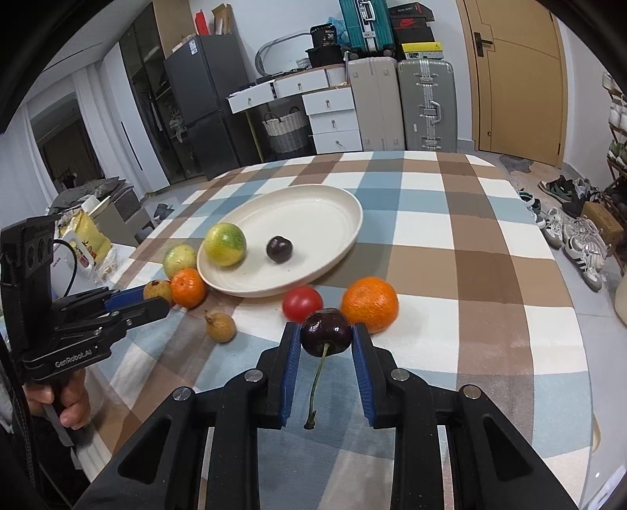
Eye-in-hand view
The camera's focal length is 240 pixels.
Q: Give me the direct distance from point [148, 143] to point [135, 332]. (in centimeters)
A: 311.9
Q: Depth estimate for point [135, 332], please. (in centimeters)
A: 22.5
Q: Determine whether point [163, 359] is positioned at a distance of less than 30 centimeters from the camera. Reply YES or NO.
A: YES
